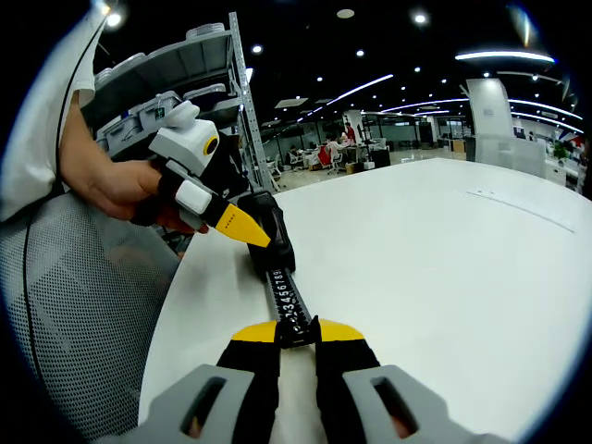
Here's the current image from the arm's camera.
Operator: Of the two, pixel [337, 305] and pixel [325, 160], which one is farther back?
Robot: pixel [325, 160]
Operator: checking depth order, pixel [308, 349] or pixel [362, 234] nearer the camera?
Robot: pixel [308, 349]
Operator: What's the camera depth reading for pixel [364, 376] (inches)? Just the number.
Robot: 2
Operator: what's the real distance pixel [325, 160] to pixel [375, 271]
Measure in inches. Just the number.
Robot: 211
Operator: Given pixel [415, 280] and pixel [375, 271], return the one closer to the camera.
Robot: pixel [415, 280]
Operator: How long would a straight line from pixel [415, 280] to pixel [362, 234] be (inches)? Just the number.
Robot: 4
